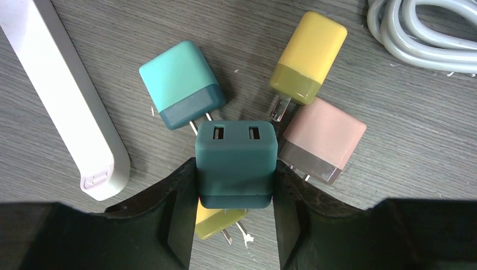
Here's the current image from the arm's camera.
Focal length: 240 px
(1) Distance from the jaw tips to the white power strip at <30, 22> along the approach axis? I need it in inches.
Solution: Looks like 3.1 in.
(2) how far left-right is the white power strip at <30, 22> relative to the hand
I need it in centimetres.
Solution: My estimate is 13.7 cm to the left.
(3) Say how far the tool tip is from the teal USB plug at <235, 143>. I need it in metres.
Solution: Around 0.035 m, I'd say.
